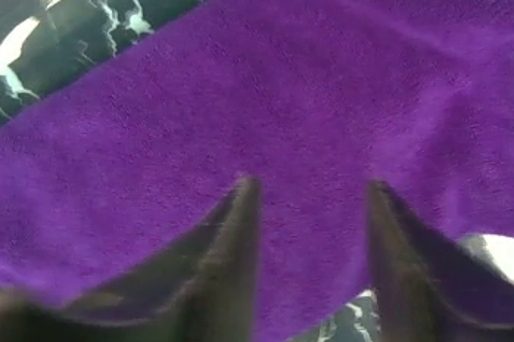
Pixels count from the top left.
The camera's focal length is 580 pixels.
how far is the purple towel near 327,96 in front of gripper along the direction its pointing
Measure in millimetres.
69
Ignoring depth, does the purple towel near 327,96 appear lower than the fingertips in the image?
no
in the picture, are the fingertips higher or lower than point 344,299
higher
